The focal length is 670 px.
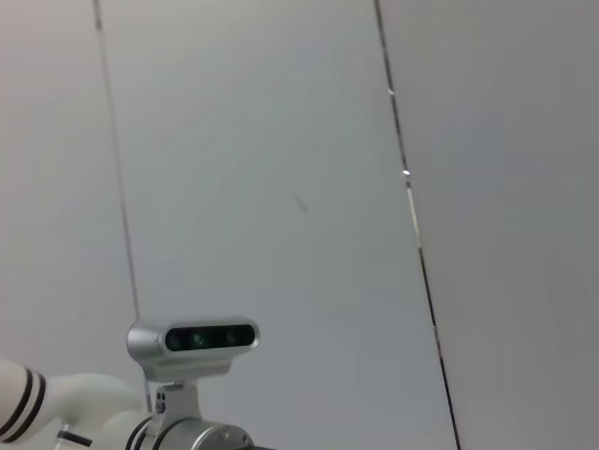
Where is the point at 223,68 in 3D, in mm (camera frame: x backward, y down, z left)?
(-1006, -234, 114)

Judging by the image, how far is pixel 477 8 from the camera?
0.94 m

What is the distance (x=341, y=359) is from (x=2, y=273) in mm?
484

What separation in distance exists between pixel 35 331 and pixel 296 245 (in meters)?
0.38

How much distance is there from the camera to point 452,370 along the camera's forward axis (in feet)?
3.44

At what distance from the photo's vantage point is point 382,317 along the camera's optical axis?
1042 millimetres

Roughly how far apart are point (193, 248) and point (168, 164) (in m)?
0.12

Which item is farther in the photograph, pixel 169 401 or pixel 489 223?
pixel 489 223

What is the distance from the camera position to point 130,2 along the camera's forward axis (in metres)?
0.97

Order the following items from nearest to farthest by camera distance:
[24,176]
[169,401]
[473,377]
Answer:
[169,401]
[24,176]
[473,377]

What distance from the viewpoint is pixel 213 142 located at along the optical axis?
981 millimetres

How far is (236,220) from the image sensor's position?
975 mm

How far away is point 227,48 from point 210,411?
53.0 cm

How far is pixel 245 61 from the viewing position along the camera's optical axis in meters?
1.02

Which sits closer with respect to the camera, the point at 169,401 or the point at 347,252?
the point at 169,401

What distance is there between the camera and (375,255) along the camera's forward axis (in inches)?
41.53

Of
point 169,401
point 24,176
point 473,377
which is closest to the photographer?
point 169,401

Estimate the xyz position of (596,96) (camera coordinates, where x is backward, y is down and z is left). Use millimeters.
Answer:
(-790, -149, -345)

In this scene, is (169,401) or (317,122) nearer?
(169,401)

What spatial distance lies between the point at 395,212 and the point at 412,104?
0.17m

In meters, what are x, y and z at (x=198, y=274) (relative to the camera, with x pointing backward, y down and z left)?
(-0.940, 0.069, 0.141)

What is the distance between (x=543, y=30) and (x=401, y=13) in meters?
0.28

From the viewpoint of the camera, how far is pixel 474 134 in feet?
3.17
